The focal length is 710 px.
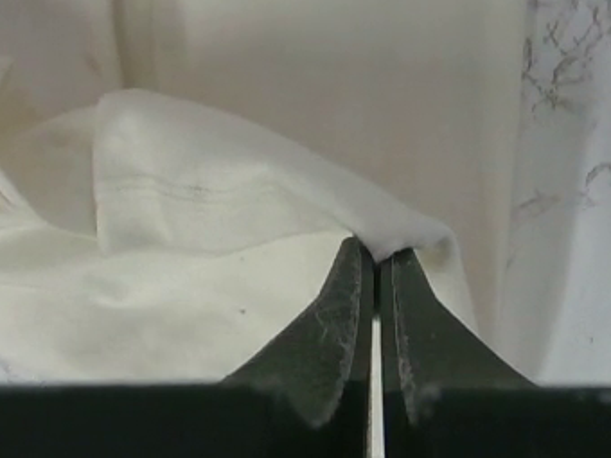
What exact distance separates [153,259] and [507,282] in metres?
0.112

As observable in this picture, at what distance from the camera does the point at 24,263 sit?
23.0 cm

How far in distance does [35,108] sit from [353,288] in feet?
0.599

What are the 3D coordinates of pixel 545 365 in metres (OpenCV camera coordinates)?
(0.081, 0.046, 0.235)

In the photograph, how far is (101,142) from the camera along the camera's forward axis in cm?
20.7

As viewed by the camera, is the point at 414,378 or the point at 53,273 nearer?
the point at 414,378

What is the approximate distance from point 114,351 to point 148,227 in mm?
65

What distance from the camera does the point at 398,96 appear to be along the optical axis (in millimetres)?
217

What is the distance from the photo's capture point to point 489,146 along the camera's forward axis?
21.2 centimetres

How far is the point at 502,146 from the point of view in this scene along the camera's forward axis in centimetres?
21.0

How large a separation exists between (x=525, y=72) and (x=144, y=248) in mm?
124

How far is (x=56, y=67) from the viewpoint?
26.2 centimetres

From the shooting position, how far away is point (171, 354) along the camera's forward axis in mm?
248

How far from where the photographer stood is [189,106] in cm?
19.7

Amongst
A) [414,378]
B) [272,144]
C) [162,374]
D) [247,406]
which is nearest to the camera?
[247,406]

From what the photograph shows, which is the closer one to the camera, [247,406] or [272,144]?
[247,406]

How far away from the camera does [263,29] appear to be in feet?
0.728

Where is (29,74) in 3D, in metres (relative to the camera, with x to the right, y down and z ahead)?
(-0.101, -0.057, 0.266)

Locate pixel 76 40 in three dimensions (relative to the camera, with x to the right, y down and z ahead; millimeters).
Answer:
(-81, -68, 255)

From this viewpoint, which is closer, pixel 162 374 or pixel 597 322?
pixel 597 322

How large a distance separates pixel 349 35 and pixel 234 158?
6.2 cm

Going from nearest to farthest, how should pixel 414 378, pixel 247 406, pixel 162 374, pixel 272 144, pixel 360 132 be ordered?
1. pixel 247 406
2. pixel 414 378
3. pixel 272 144
4. pixel 360 132
5. pixel 162 374

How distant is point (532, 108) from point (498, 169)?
0.87 inches
